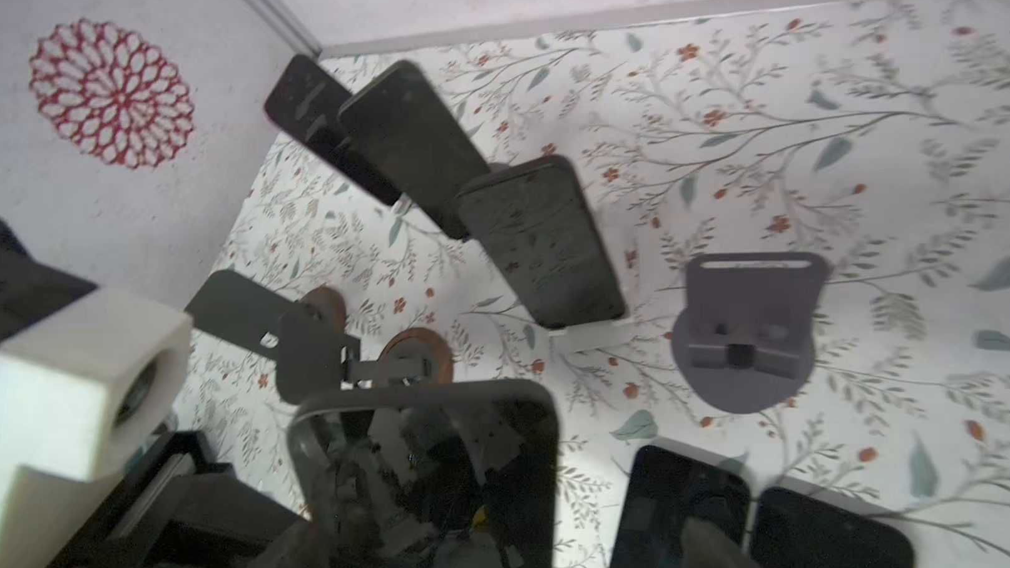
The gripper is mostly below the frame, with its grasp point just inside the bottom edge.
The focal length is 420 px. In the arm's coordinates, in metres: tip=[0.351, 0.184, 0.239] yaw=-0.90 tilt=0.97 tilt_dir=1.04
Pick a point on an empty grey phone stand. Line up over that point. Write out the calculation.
Empty grey phone stand: at (748, 326)
Where the gripper would land: (554, 536)
Error right in the image ≈ 0.070 m
Error up in the image ≈ 0.090 m
Image right, in the arm's axes = (cos(yaw), sin(yaw)) = (cos(-0.90), sin(-0.90)) = (0.622, -0.783)
Image up, in the arm's axes = (-sin(yaw), cos(yaw)) = (0.783, 0.622)
Move = error right × image right + error up × image up = 0.070 × (0.622, -0.783) + 0.090 × (0.783, 0.622) = (0.114, 0.001) m
Target = tip + move = (0.351, 0.184) + (0.114, 0.001) = (0.465, 0.185) m
Length of the move = √(0.114² + 0.001²) = 0.114 m
Lined up before the move (within 0.02 m)? 0.114 ≥ 0.02, so no
